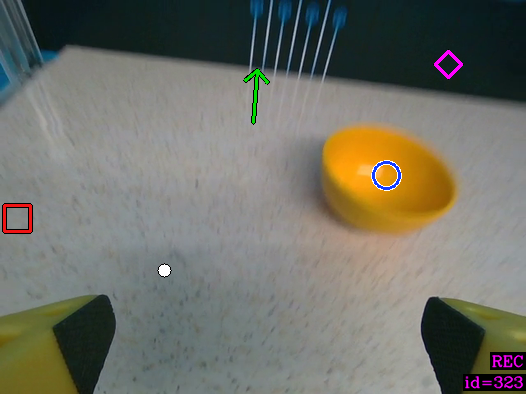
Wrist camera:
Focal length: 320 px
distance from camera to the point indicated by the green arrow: 481 millimeters
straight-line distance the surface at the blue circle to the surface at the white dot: 219 millimeters
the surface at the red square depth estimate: 253 millimeters
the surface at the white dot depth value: 239 millimeters
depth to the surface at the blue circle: 309 millimeters
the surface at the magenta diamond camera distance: 469 millimeters
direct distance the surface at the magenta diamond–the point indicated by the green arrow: 283 millimeters
